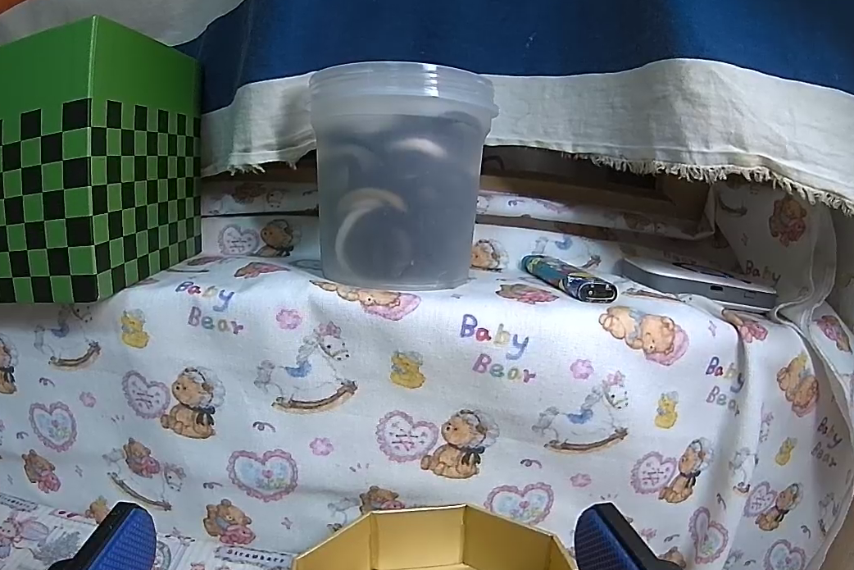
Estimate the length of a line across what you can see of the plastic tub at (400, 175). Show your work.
True span ≈ 7.7 cm
Edge pixels: (317, 173), (480, 178)
Span in pixels = √((480 − 317)² + (178 − 173)²) = 163 px
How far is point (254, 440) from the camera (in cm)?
23.9
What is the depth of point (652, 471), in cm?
22.2
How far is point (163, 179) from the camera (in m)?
0.252
